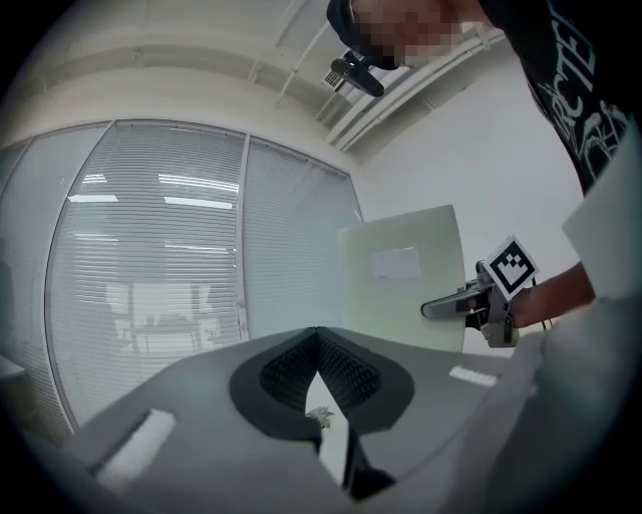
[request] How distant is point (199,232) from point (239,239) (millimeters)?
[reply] I get 201 millimeters.
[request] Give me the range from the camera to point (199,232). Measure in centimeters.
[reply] Point (199,232) sits about 60.8 centimeters away.
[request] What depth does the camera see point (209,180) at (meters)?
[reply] I'd say 0.685 meters.
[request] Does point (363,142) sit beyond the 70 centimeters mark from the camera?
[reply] yes
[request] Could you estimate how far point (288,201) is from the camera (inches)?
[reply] It's about 38.3 inches away.
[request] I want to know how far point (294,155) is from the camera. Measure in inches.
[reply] Approximately 45.1 inches.
